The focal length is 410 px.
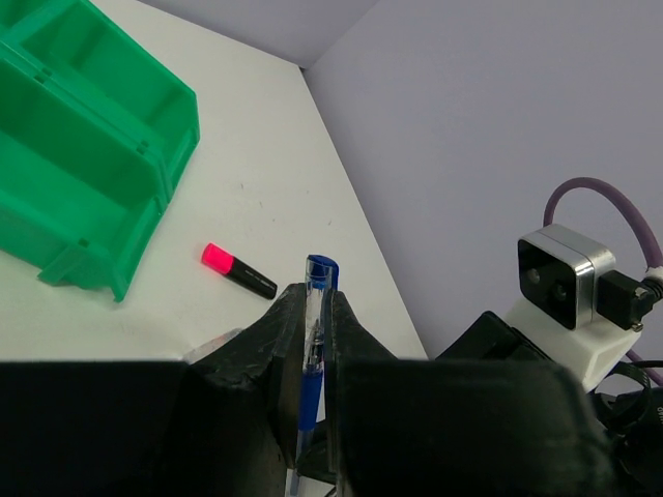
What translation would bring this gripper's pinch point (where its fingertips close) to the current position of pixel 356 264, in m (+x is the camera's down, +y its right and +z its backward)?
(0.005, 0.050, -0.553)

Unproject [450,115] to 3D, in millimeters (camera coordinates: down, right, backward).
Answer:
(-242, 209, -716)

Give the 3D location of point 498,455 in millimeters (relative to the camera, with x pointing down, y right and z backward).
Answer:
(15, 12, -30)

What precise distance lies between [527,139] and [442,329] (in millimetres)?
365

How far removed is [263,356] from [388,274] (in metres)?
0.695

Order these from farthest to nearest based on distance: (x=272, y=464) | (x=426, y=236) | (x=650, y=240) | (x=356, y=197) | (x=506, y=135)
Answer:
(x=356, y=197), (x=426, y=236), (x=506, y=135), (x=650, y=240), (x=272, y=464)

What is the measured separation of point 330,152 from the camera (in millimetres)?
799

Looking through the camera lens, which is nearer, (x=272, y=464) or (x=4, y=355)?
(x=272, y=464)

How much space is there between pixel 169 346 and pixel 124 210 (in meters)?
0.146

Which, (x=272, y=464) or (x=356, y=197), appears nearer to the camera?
(x=272, y=464)

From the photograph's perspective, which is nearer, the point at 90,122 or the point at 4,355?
the point at 4,355

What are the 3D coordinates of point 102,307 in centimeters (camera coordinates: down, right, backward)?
(4.9, -20.7, -36.4)

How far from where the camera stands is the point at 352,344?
9.0 cm

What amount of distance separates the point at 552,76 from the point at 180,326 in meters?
0.637

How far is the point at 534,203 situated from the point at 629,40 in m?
0.250

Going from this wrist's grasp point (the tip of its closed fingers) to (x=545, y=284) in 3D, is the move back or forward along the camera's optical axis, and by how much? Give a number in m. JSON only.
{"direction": "forward", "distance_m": 0.056}

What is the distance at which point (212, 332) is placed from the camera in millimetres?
437

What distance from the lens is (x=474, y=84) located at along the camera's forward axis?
0.686 metres

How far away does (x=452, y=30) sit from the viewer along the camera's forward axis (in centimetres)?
69.7

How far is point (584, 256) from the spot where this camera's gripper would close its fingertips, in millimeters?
132

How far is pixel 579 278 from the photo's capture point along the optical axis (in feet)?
0.611

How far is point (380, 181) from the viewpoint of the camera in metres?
0.812

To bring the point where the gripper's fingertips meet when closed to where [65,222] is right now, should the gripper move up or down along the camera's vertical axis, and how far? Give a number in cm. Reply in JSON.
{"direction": "up", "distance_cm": 4.4}

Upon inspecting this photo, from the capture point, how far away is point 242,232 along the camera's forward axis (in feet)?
1.746

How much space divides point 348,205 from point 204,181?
312mm

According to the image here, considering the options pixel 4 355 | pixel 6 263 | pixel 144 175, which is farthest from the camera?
pixel 144 175

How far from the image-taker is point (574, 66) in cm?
60.0
